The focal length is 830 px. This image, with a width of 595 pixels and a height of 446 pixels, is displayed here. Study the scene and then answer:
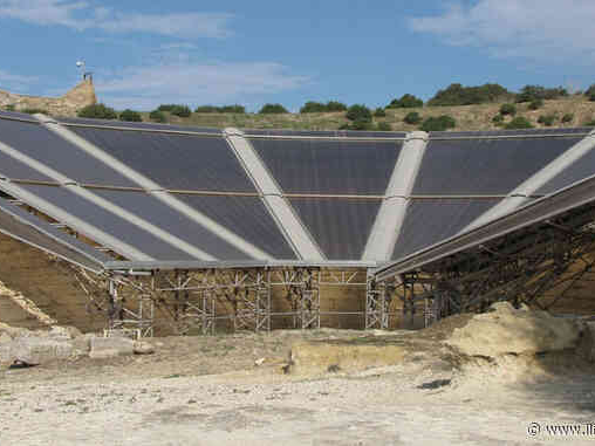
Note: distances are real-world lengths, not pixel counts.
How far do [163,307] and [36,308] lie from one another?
429 cm

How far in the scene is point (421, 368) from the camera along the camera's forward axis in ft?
47.2

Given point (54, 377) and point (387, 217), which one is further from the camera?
point (387, 217)

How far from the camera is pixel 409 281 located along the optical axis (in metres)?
27.5

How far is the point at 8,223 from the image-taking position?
2467 cm

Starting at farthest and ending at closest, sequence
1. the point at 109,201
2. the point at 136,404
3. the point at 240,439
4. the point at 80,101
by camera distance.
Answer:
the point at 80,101 → the point at 109,201 → the point at 136,404 → the point at 240,439

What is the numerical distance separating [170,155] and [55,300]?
330 inches

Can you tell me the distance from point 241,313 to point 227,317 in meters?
3.02

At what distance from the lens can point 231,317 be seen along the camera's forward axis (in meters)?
27.7

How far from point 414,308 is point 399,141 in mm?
12072

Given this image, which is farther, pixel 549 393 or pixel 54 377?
pixel 54 377

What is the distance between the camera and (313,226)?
97.7 ft

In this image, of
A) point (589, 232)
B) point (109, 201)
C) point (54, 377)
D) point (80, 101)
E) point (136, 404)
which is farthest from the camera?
point (80, 101)

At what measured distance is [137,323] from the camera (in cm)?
2539

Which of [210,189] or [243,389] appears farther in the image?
[210,189]

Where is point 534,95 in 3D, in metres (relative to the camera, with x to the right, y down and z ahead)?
(21.96, -11.82, 77.39)

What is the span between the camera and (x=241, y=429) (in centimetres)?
1047

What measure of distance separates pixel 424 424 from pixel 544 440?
1.54m

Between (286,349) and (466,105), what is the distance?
201 feet

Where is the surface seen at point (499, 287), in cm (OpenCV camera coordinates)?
(617, 197, 2554)

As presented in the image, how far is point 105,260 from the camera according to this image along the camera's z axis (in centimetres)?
2386

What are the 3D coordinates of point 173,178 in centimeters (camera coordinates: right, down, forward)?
(-473, -170, 3195)

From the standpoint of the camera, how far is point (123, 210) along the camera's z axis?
91.8ft
